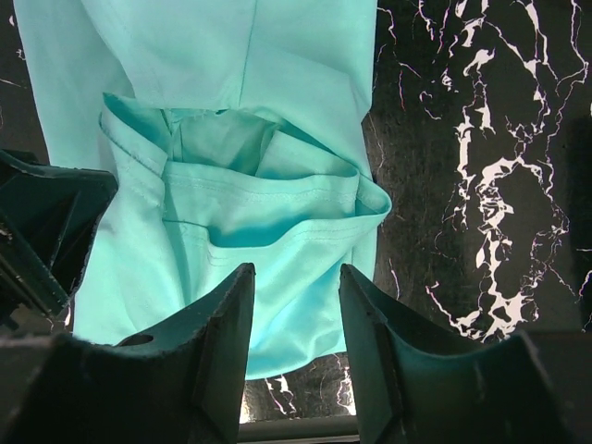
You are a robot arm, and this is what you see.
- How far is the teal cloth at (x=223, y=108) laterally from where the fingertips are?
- 0.045m left
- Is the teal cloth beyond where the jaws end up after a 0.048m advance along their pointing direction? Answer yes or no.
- Yes
